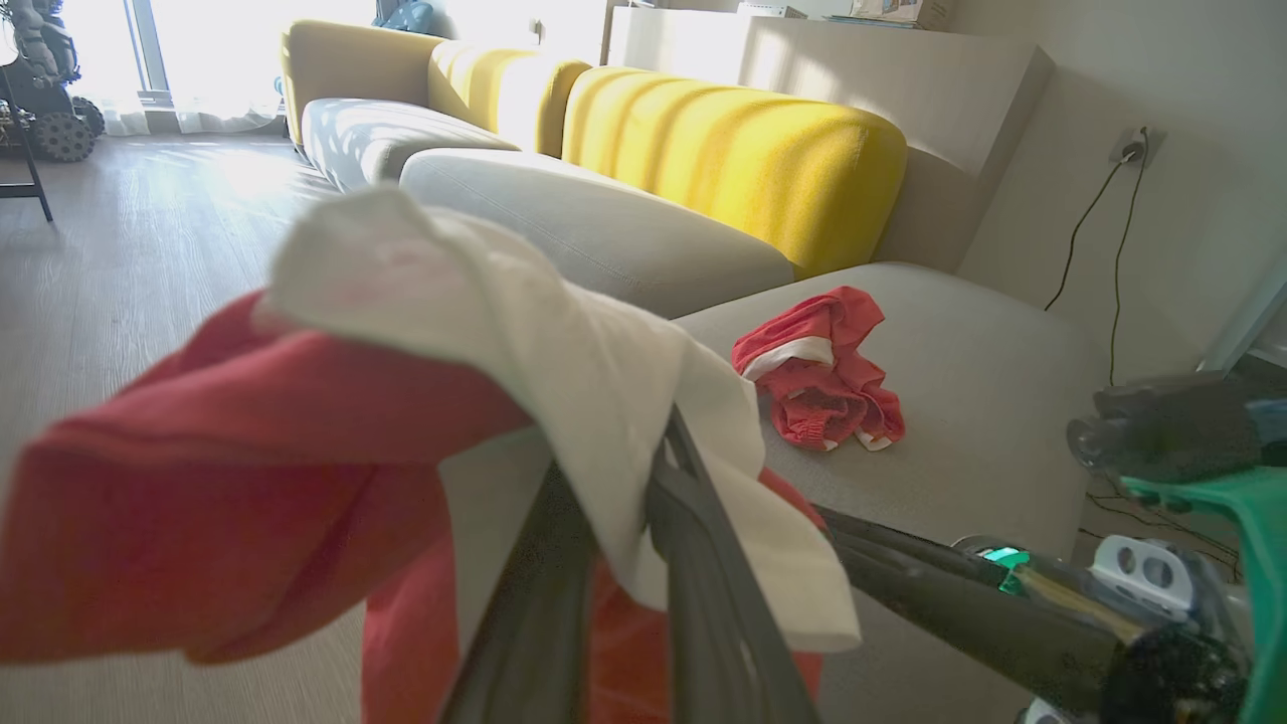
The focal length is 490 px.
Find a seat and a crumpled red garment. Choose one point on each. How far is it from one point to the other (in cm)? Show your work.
Seat: pixel (965, 402), depth: about 58.2 cm
Crumpled red garment: pixel (819, 382), depth: about 46.6 cm
Difference across the image: about 22.4 cm
Depth difference = 58.2 - 46.6 = 11.6 cm
Total distance = sqrt(difference across the image^2 + depth difference^2) = sqrt(22.4^2 + 11.6^2) = 25.2 cm
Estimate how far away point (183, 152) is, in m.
2.242
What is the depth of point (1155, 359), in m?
0.998
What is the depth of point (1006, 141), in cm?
105.4
